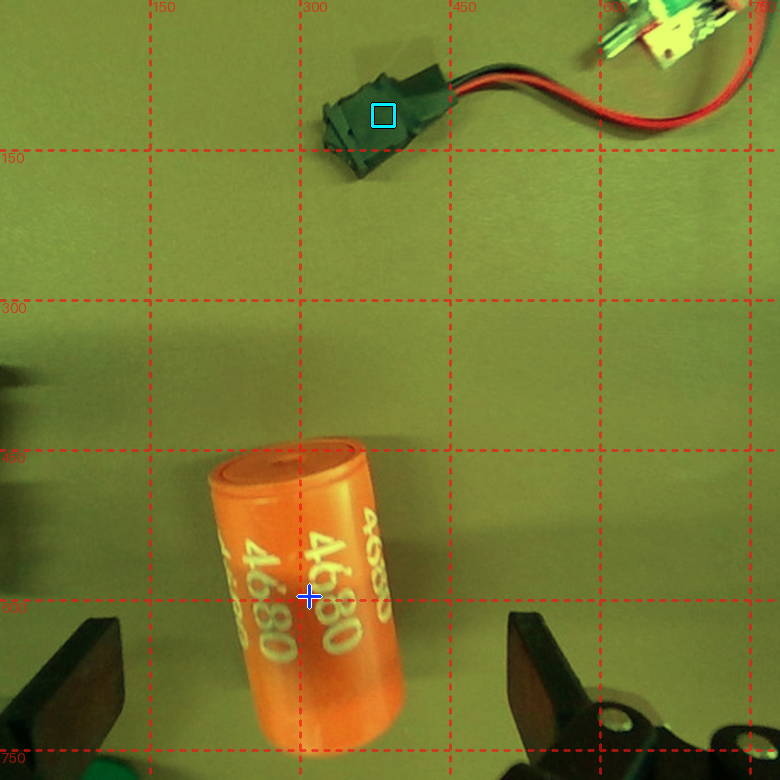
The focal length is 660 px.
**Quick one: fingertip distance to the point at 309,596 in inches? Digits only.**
0.5

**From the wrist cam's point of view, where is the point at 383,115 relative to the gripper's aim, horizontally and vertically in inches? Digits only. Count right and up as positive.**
+0.7, +5.3

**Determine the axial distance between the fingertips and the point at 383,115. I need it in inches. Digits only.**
1.3

